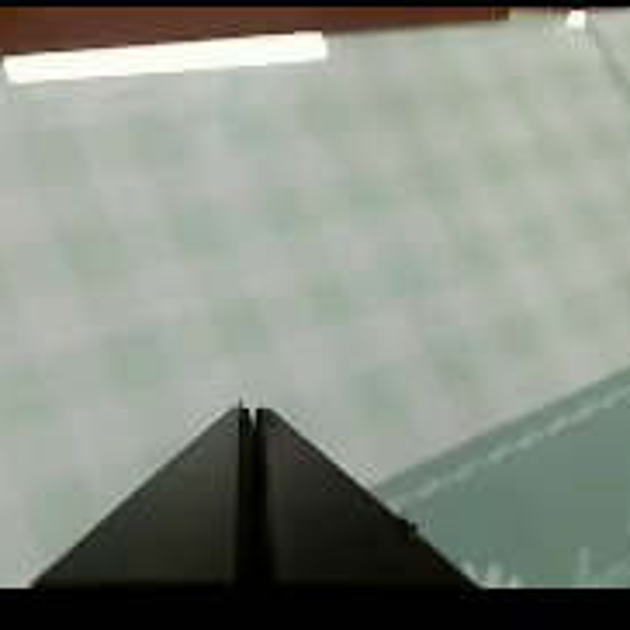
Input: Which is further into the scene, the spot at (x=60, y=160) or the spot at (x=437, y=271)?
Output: spot at (x=437, y=271)
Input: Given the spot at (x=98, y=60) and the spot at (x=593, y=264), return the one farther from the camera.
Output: spot at (x=593, y=264)
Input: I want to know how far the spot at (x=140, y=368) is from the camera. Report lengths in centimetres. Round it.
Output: 51
